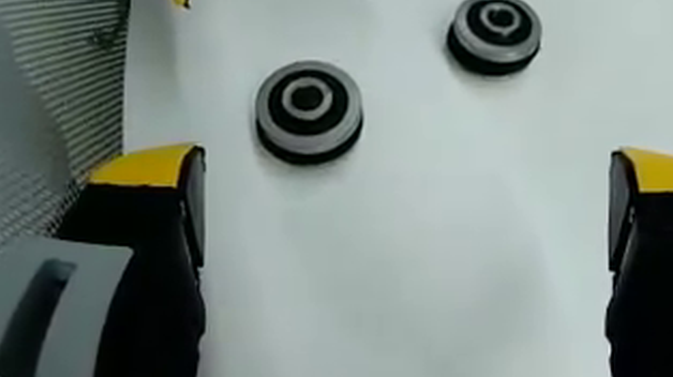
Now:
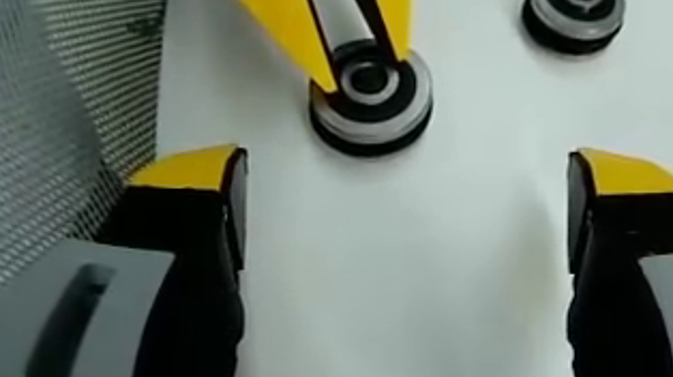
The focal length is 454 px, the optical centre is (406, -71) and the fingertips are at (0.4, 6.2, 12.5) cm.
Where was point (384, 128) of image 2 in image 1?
[320, 140]
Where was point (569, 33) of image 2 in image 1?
[488, 57]
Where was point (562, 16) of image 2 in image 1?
[482, 41]
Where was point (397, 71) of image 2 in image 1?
[331, 91]
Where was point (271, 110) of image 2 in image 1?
[221, 120]
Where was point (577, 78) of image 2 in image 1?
[498, 96]
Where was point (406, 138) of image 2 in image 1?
[338, 149]
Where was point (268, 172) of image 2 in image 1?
[220, 177]
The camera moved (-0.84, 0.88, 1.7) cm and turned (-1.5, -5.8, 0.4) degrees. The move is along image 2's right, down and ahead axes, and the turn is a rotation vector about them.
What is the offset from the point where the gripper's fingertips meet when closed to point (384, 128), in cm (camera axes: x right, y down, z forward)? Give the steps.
Match in image 1: (320, 140)
Lens distortion: too large to triangulate
Depth by eye ~ 13.2 cm
Right of the camera ~ -0.7 cm
Down from the camera ~ 6.2 cm
Offset = (right, down, depth) - fingertips = (-0.7, 6.2, 13.2) - (0.4, 6.2, 12.5) = (-1.1, 0.0, 0.7) cm
Would the fingertips close on that exact spot? maybe
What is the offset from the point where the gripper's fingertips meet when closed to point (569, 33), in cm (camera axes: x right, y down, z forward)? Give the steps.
Match in image 1: (488, 57)
Lens distortion: too large to triangulate
Depth by eye ~ 16.6 cm
Right of the camera ~ 6.3 cm
Down from the camera ~ 4.0 cm
Offset = (right, down, depth) - fingertips = (6.3, 4.0, 16.6) - (0.4, 6.2, 12.5) = (5.9, -2.2, 4.1) cm
Would the fingertips close on that exact spot? no
